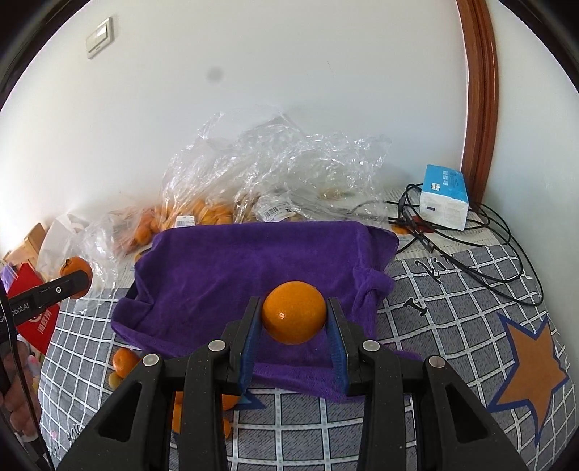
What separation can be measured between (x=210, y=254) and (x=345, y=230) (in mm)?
208

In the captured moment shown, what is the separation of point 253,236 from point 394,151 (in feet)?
1.078

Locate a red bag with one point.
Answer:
[46, 331]

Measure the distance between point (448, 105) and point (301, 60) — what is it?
1.038 ft

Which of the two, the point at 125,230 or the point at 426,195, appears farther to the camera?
the point at 125,230

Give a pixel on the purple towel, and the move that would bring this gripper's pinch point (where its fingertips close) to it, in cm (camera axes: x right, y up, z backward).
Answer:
(232, 268), offset (-8.9, 0.6, -17.9)

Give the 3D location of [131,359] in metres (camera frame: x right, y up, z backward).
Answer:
(-0.197, -0.137, -0.192)

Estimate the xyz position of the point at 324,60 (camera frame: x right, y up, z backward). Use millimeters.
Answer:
(54, 329, -289)

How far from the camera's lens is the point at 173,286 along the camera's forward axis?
0.296 meters

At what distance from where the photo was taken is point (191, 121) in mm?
353

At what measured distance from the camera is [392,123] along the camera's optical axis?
14.17 inches

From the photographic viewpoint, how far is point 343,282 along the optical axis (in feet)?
0.865

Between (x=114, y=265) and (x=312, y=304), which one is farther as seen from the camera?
(x=114, y=265)

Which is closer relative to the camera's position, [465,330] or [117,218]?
[465,330]

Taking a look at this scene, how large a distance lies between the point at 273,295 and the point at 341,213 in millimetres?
264

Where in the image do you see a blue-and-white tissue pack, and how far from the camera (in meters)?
[443, 199], 0.292 meters

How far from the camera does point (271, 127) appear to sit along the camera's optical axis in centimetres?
35.7

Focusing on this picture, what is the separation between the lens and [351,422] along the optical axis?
5.90 inches

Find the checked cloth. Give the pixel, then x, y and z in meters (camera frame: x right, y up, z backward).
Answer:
(452, 308), at (0.189, -0.073, -0.209)

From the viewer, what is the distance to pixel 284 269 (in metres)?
0.293

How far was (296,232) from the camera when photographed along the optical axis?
1.032 ft
